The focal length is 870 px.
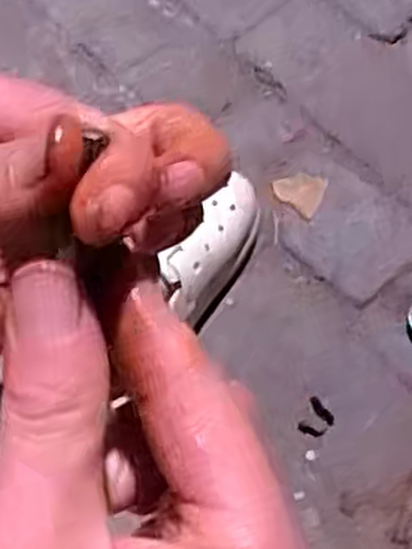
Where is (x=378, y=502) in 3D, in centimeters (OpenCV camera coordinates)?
(15.0, 19.7, 77.3)

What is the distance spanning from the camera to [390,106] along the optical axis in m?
0.917

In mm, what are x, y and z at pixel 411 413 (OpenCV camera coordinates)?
(185, 125, 797)

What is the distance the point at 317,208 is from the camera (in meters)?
0.859

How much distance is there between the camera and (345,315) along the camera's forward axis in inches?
32.60

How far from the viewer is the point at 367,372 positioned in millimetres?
809

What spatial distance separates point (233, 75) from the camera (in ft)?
3.048

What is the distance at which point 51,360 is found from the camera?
0.542 feet

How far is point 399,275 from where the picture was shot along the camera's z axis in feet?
2.760

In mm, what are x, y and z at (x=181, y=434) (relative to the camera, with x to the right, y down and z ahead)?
(-5, 31, 171)

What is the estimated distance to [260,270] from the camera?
0.846 meters

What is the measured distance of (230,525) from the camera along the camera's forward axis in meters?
0.164
